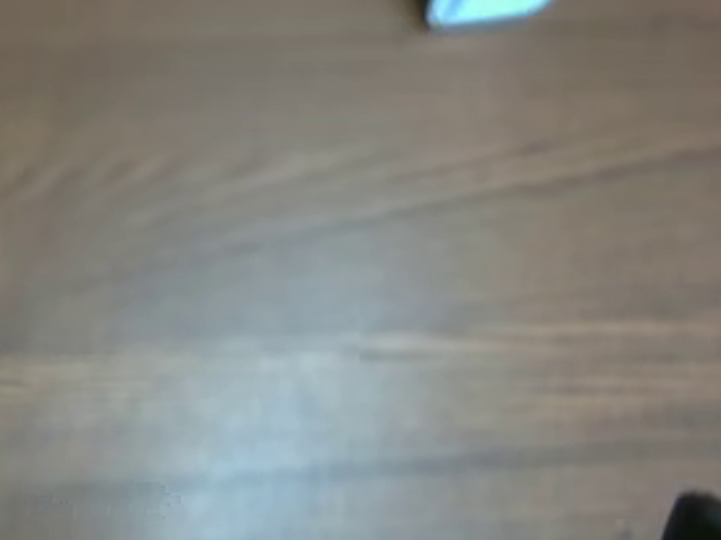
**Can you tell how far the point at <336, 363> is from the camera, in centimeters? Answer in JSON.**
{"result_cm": 50.4}

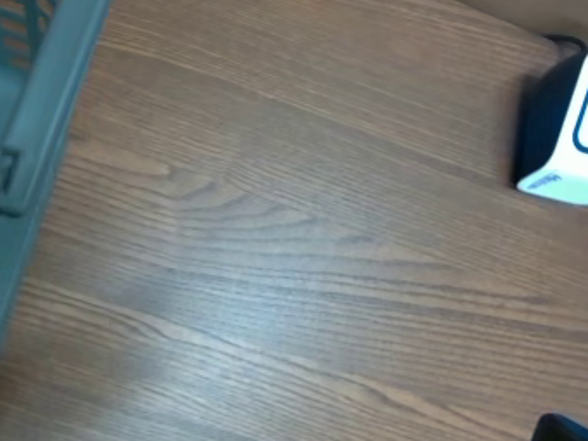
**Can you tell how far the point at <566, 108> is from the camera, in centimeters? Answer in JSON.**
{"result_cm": 51.2}

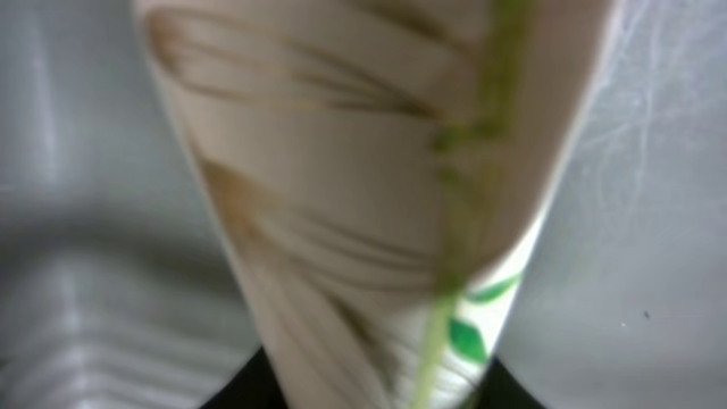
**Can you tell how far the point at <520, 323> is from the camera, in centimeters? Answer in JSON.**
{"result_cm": 9.7}

